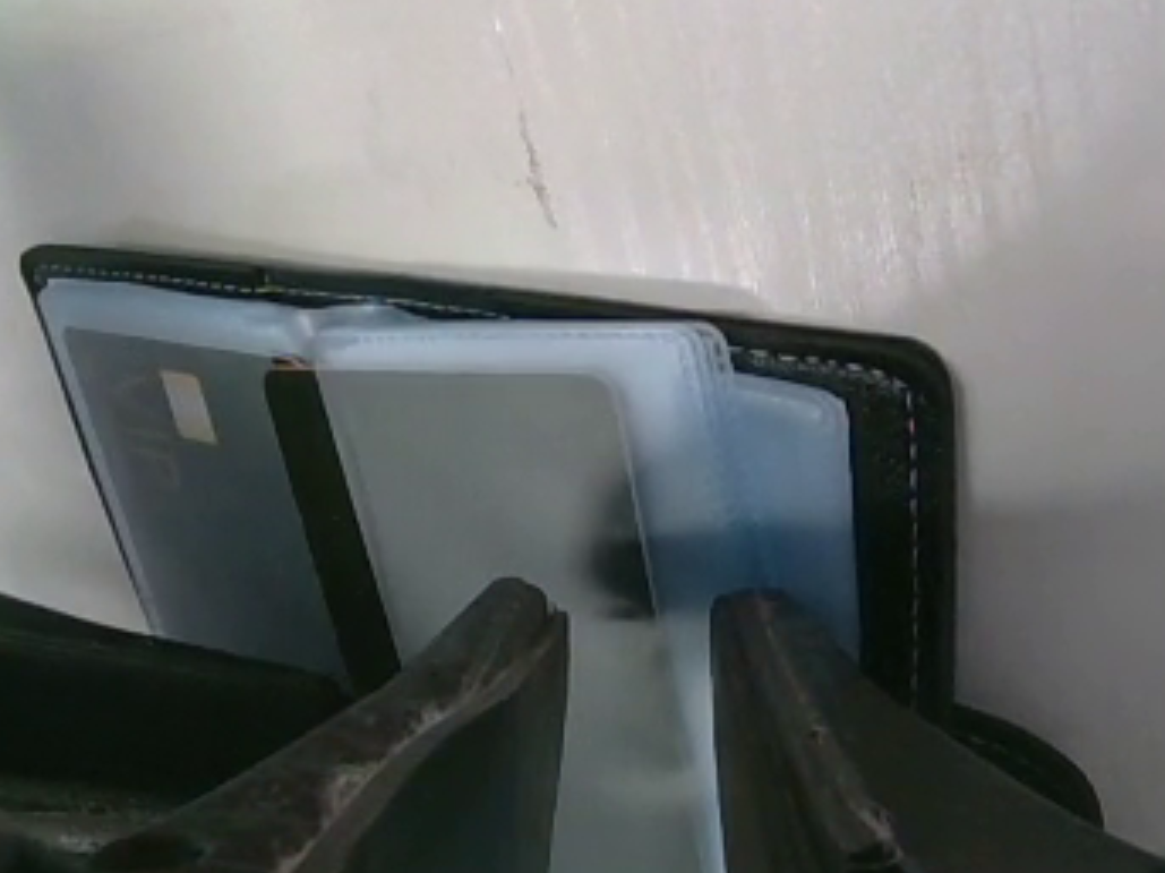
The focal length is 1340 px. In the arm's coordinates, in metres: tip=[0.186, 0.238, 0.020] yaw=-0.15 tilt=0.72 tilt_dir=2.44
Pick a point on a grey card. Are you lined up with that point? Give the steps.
Grey card: at (487, 494)
Going straight down, the gripper lands at: (676, 587)
Gap right in the image ~ -0.028 m
Gap up in the image ~ 0.004 m
Image right, in the arm's axes = (cos(yaw), sin(yaw)) = (cos(-0.15), sin(-0.15)) = (0.989, -0.149)
Image up, in the arm's axes = (-sin(yaw), cos(yaw)) = (0.149, 0.989)
Move = gap right * image right + gap up * image up = -0.028 * (0.989, -0.149) + 0.004 * (0.149, 0.989) = (-0.027, 0.008) m
Target = tip + move = (0.186, 0.238) + (-0.027, 0.008) = (0.159, 0.246) m
Distance to move = sqrt((-0.027)**2 + 0.008**2) = 0.028 m
Lined up (within 0.02 m)? 0.028 >= 0.02, so no
